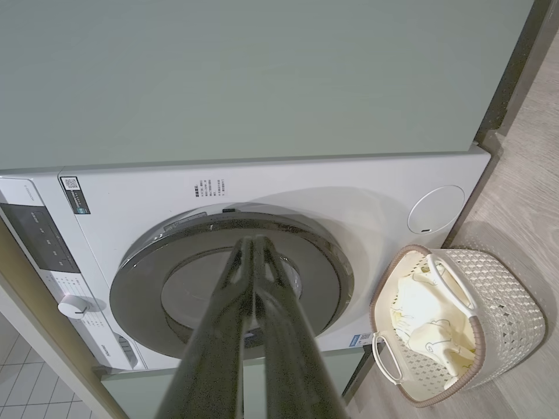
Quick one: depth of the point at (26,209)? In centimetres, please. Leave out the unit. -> 38.3
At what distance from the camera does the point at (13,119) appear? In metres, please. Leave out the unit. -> 0.306
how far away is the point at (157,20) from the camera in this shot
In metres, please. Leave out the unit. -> 0.289
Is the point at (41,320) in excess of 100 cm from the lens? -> No
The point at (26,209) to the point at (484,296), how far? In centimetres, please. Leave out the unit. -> 68.6
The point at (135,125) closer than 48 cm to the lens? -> Yes
